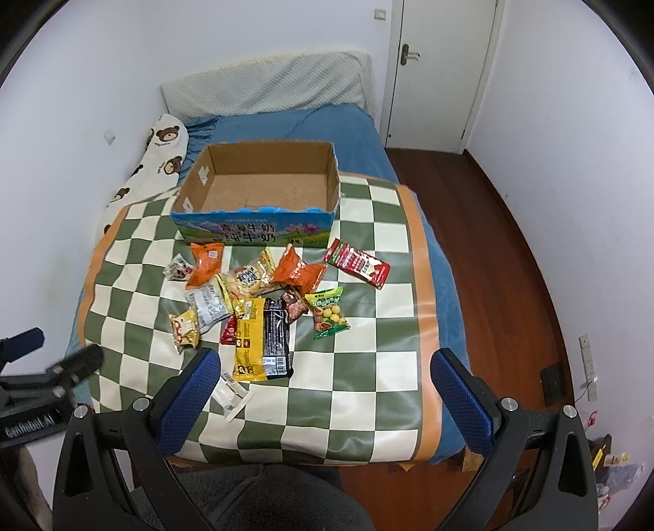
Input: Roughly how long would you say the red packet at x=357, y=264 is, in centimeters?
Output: Looks like 14.3 centimeters.
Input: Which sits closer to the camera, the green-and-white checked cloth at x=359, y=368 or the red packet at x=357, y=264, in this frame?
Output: It looks like the green-and-white checked cloth is nearer.
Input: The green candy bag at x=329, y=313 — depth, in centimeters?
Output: The depth is 49.7 centimeters.
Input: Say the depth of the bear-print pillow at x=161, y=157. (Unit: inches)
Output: It's roughly 46.9 inches from the lens.
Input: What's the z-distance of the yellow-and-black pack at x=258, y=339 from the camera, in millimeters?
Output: Around 459 millimeters.
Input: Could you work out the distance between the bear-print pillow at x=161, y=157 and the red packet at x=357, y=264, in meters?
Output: Straight line: 1.448 meters.
